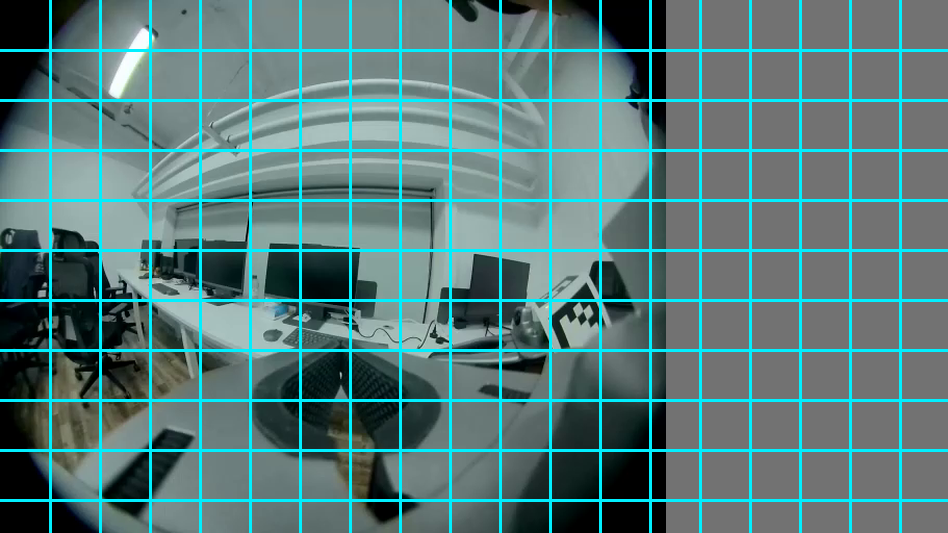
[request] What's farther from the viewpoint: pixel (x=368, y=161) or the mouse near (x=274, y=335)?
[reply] pixel (x=368, y=161)
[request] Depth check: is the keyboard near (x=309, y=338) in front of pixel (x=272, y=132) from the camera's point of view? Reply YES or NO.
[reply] YES
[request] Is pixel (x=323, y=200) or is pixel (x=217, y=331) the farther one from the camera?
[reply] pixel (x=323, y=200)
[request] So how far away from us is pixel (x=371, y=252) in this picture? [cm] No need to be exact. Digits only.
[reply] 126
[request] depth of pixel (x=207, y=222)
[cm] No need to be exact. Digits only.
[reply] 168
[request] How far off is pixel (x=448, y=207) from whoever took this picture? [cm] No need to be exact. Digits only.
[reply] 94
